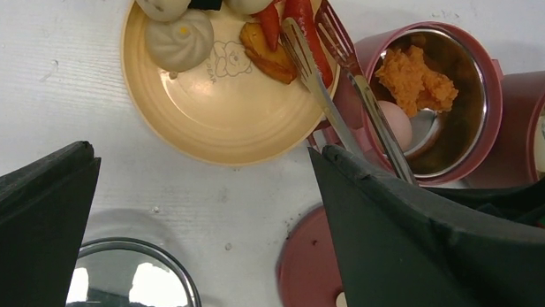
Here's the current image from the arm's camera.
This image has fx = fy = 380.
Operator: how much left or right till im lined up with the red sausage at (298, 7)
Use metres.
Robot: Probably 0.071 metres right.
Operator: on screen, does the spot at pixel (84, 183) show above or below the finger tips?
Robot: The spot at pixel (84, 183) appears below the finger tips in the frame.
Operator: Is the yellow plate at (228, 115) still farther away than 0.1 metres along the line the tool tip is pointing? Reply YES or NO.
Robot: YES
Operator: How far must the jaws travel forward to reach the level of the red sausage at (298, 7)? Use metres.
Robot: About 0.194 metres along the axis.
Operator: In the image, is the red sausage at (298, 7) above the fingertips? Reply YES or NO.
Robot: YES.
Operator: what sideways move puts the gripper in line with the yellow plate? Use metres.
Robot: From here, 0.012 metres right.
